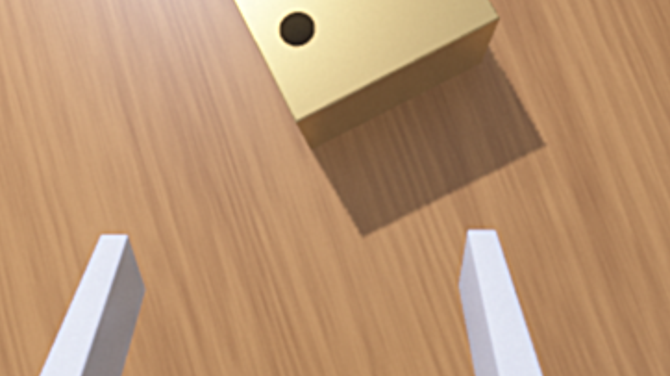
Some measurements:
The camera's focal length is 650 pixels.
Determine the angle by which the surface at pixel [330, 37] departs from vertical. About 90°.
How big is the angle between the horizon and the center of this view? About 80°.
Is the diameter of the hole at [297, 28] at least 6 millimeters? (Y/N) Y.
